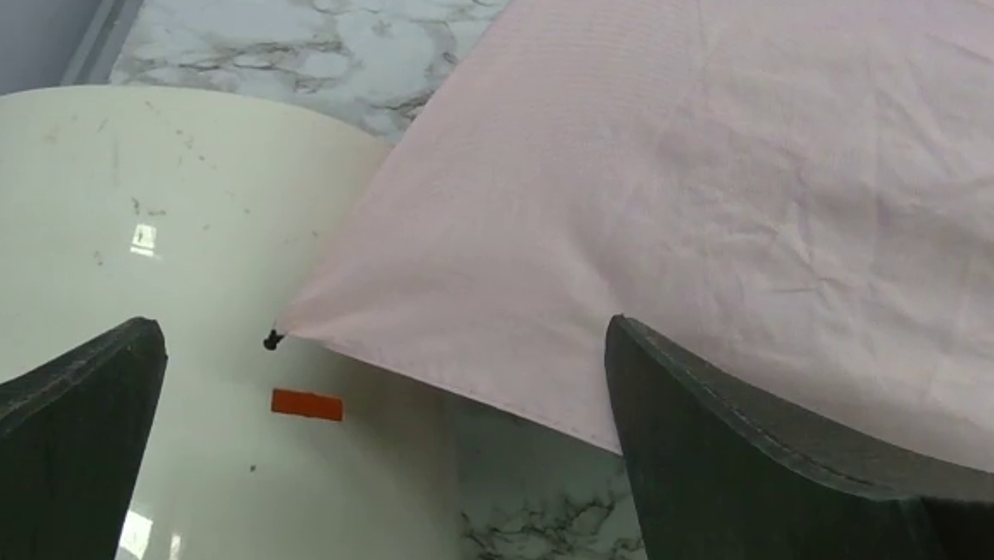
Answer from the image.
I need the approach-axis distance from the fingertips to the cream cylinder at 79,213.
70 mm

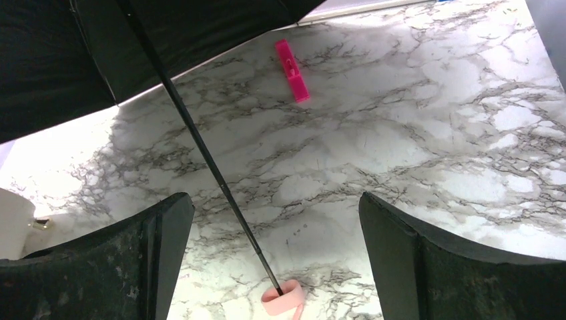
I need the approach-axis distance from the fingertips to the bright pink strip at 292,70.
404 mm

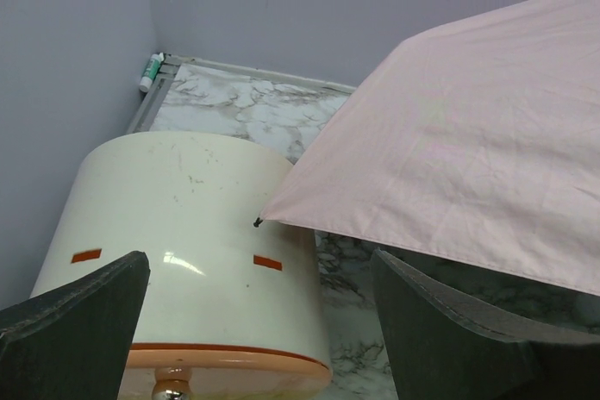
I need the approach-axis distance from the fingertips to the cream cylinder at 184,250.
48 mm

